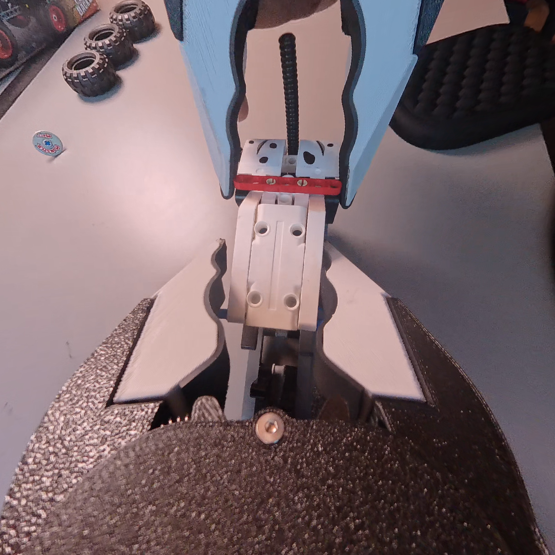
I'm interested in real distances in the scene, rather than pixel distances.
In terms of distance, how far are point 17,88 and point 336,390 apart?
51.3cm

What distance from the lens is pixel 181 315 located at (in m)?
0.086

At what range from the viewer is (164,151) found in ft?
0.831

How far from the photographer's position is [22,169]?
0.856 feet

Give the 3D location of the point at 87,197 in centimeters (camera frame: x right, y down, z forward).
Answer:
(-18.4, -7.8, 23.9)

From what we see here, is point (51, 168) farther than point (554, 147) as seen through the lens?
Yes

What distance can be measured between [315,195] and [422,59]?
23.9 cm

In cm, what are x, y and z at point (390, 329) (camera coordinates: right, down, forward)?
(3.7, 1.7, 8.1)

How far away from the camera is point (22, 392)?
0.585 feet

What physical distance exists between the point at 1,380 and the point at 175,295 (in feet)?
0.643

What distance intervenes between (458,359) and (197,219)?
221 millimetres

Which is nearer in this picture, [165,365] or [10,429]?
[165,365]

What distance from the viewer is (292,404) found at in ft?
0.468

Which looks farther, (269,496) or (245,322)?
(245,322)

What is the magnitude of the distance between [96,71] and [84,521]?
0.401m

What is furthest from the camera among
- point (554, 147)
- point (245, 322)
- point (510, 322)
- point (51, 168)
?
point (51, 168)

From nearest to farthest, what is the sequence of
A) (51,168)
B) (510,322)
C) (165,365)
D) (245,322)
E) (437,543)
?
1. (437,543)
2. (165,365)
3. (245,322)
4. (510,322)
5. (51,168)

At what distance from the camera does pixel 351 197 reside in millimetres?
130

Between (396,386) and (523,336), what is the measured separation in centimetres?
16.3

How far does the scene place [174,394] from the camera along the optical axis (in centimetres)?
6.3

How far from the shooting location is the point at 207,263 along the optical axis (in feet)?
0.366

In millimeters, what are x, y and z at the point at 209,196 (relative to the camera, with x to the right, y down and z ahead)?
(-63, -76, 228)

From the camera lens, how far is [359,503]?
43 millimetres
